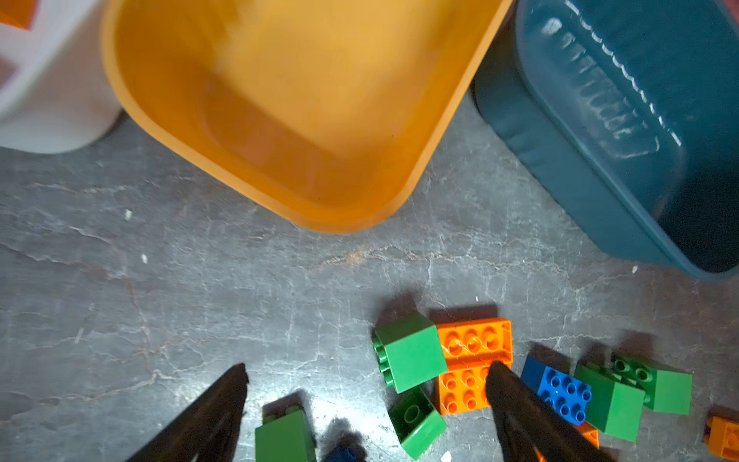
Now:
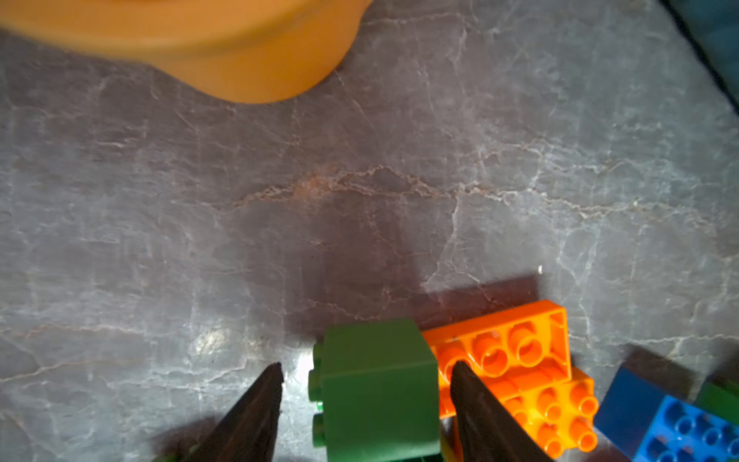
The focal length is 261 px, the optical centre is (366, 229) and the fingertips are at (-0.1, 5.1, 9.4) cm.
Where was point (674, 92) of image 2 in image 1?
[535, 204]
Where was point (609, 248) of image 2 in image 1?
[512, 286]
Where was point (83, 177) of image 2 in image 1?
[240, 254]
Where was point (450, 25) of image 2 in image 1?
[422, 177]
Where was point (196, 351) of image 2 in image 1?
[290, 350]
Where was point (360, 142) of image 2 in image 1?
[380, 233]
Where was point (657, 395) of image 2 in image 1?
[543, 368]
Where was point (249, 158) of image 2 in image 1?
[324, 242]
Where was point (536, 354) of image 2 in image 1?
[495, 346]
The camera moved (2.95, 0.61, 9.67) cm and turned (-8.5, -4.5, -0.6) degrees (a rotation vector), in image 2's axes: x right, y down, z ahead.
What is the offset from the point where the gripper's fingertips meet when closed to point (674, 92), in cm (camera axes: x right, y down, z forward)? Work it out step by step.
Same point in image 1: (535, 204)
Lens distortion: small
Corrected for the turn = (535, 204) rotated by (8.5, 4.5, 0.6) degrees = (571, 163)
Disparity in x = 571 - 674 = -103 px
Pixels from centre = 571 - 366 = 205 px
Depth = (focal length * move right - pixels from centre * move ahead) / disparity = (261 * 2.95 - 205 * 9.67) / (-103) = (769.95 - 1982.35) / (-103) = -1212.4 / (-103) = 11.8 cm
Right of the camera ~ 14.0 cm
Down from the camera ~ -5.8 cm
From the fingertips = (right, down, depth) - fingertips = (14.0, -5.8, 11.8) - (-0.1, 5.1, 9.4) = (14.1, -10.9, 2.4) cm
Between the fingers? no
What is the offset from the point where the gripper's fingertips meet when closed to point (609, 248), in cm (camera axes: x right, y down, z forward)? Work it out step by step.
Same point in image 1: (512, 286)
Lens distortion: small
Corrected for the turn = (512, 286) rotated by (8.5, 4.5, 0.6) degrees = (536, 250)
Disparity in x = 536 - 609 = -73 px
Pixels from centre = 536 - 366 = 170 px
Depth = (focal length * move right - pixels from centre * move ahead) / disparity = (261 * 2.95 - 170 * 9.67) / (-73) = (769.95 - 1643.9) / (-73) = -873.95 / (-73) = 12.0 cm
Right of the camera = (x - centre x) * depth / focal length = (609 - 366) * 12.0 / 261 = 11.2 cm
Down from the camera = (y - centre y) * depth / focal length = (248 - 229) * 12.0 / 261 = 0.9 cm
From the fingertips = (right, down, depth) - fingertips = (11.2, 0.9, 12.0) - (-0.1, 5.1, 9.4) = (11.3, -4.2, 2.6) cm
Between the fingers? no
